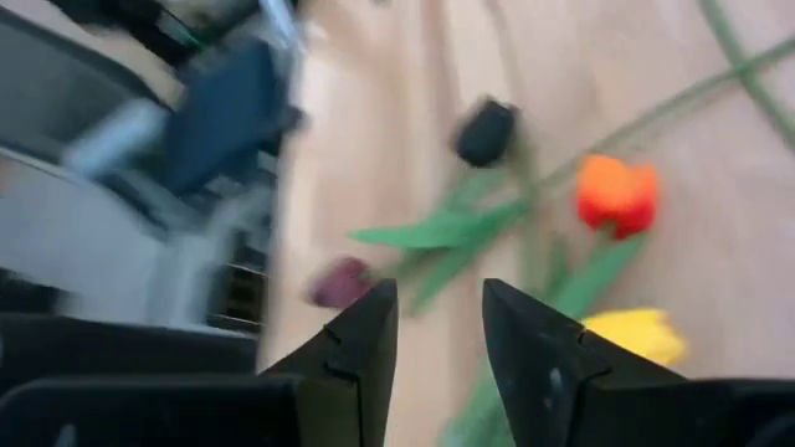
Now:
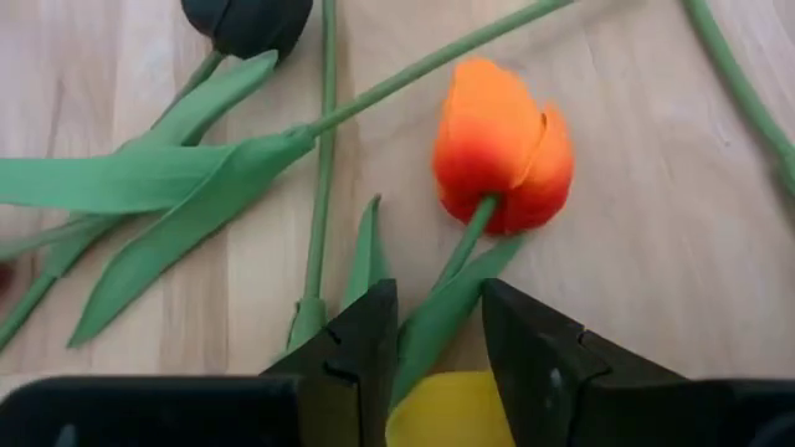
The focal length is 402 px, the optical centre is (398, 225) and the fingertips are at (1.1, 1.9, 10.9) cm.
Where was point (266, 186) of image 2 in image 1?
[496, 232]
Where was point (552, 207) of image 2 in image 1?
[643, 225]
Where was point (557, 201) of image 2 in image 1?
[645, 221]
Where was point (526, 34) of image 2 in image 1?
[644, 131]
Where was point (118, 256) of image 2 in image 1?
[425, 271]
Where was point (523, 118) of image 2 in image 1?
[621, 181]
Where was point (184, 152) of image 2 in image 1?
[454, 217]
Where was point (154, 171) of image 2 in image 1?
[442, 228]
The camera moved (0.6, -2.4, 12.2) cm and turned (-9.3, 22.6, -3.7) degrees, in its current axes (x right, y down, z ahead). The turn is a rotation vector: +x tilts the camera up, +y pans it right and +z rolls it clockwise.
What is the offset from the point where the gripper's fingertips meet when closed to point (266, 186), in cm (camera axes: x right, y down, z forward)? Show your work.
Match in image 1: (496, 232)
Lens distortion: small
With the camera's turn undone = (496, 232) rotated by (9.3, -22.6, 3.7) degrees = (336, 167)
Shift in x = 336 − 266 = 70 px
Pixels from centre = 336 − 398 = -62 px
Depth = (focal length × move right − pixels from centre × move ahead) / shift = (402 × 0.6 − (-62) × 12.2) / 70 = (241.2 − (-756.4)) / 70 = 997.6 / 70 = 14.3 cm
Right of the camera = (x − centre x) × depth / focal length = (266 − 398) × 14.3 / 402 = -4.7 cm
Down from the camera = (y − centre y) × depth / focal length = (186 − 225) × 14.3 / 402 = -1.4 cm
From the fingertips = (right, down, depth) − fingertips = (-4.7, -1.4, 14.3) − (1.1, 1.9, 10.9) = (-5.8, -3.3, 3.4) cm
If I closed now, would that point be between the fingertips? no
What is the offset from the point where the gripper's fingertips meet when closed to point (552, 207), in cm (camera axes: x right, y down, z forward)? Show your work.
Match in image 1: (643, 225)
Lens distortion: too large to triangulate
Depth ≈ 10.5 cm
Right of the camera = (x − centre x) × depth / focal length = (552 − 398) × 10.5 / 402 = 4.0 cm
Down from the camera = (y − centre y) × depth / focal length = (207 − 225) × 10.5 / 402 = -0.5 cm
From the fingertips = (right, down, depth) − fingertips = (4.0, -0.5, 10.5) − (1.1, 1.9, 10.9) = (2.9, -2.4, -0.4) cm
If I closed now, would that point be between the fingertips? no
